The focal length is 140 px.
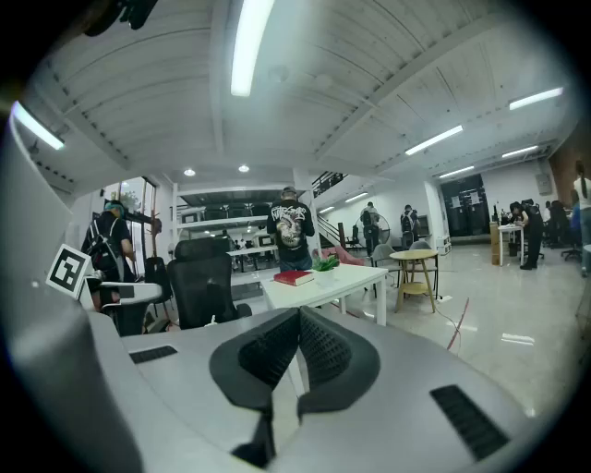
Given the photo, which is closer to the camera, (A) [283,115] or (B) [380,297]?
(B) [380,297]

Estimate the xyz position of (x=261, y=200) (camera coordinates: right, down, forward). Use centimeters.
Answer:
(-64.8, -66.9, 246.2)

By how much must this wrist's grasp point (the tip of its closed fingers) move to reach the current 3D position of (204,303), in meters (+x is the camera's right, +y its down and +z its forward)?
(-0.711, 0.458, 0.801)

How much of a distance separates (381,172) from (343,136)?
7.394 ft

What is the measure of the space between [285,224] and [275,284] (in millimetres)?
767

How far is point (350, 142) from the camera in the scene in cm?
253.3

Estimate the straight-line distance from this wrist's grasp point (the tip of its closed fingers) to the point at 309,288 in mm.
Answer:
759

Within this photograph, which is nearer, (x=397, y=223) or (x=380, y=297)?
(x=380, y=297)

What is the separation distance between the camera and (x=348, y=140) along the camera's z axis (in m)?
2.472

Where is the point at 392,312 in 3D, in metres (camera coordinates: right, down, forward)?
(1.241, 0.977, 1.478)

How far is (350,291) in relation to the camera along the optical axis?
0.775 meters

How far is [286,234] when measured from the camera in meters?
1.601

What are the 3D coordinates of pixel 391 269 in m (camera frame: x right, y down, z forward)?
(1.450, 0.486, 1.877)

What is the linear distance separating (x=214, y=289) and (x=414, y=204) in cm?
540.8

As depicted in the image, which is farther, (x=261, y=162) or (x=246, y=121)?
(x=261, y=162)

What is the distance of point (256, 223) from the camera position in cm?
227.5

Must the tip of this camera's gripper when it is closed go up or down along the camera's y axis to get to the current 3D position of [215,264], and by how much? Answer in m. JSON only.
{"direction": "down", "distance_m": 0.168}

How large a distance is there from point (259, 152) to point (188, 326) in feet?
9.609

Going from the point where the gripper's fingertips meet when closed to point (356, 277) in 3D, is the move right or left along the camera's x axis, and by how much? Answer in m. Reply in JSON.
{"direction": "right", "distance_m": 0.400}

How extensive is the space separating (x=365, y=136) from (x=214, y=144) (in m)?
2.887

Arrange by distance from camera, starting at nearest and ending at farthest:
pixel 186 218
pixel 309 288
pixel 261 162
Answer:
pixel 309 288 < pixel 186 218 < pixel 261 162

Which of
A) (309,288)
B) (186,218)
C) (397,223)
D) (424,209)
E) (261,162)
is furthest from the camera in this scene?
(397,223)

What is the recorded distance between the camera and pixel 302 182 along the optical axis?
2.816 meters

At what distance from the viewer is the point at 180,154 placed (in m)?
1.882

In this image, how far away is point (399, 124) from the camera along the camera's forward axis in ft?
5.997

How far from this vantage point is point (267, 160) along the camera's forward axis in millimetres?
2612

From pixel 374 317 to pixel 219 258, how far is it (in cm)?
188.3
